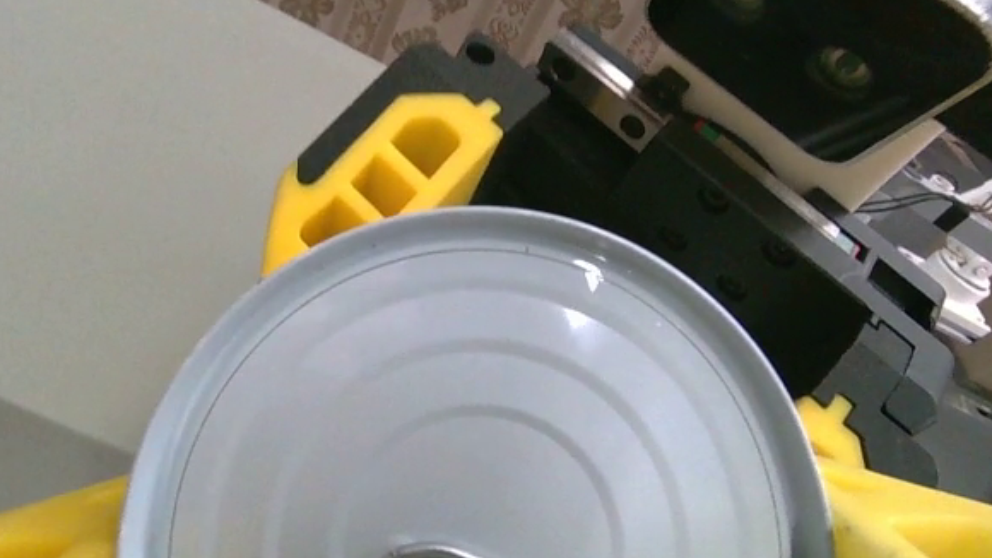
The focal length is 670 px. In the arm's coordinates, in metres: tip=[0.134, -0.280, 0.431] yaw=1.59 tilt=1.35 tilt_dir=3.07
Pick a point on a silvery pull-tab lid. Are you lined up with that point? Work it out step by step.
Silvery pull-tab lid: pixel (474, 430)
Spot straight below the gripper: (480, 488)
Gap right in the picture ≈ -0.011 m
Gap up in the picture ≈ -0.010 m (as if seen from straight overhead; perspective puts the point's pixel above the landing spot)
Picture right, in the arm's axes = (cos(yaw), sin(yaw)) = (cos(1.59), sin(1.59)) = (-0.019, 1.000)
Picture up, in the arm's axes = (-sin(yaw), cos(yaw)) = (-1.000, -0.019)
Move = gap right × picture right + gap up × picture up = -0.011 × (-0.019, 1.000) + (-0.010) × (-1.000, -0.019) = (0.010, -0.011) m
New position = tip + move = (0.134, -0.280) + (0.010, -0.011) = (0.144, -0.291) m
Distance to move = √(0.010² + (-0.011)²) = 0.015 m
Lined up (within 0.02 m)? 0.015 < 0.02, so yes
